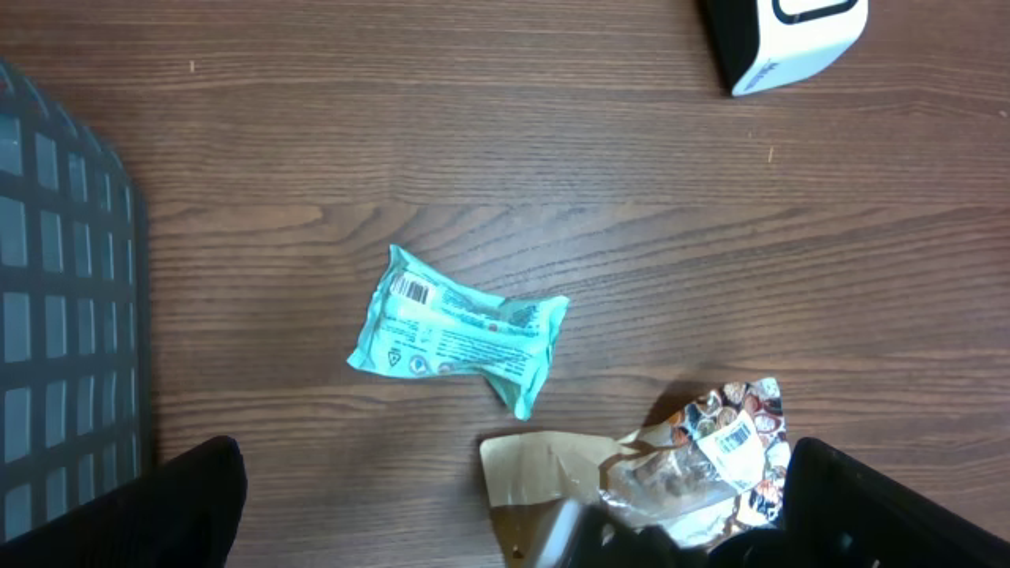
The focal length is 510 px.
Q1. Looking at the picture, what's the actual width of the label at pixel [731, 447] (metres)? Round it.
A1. 0.03 m

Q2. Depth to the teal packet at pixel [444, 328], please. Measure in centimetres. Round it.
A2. 33 cm

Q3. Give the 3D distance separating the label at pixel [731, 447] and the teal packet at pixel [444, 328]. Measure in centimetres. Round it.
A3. 19 cm

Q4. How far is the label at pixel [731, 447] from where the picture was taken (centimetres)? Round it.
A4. 31 cm

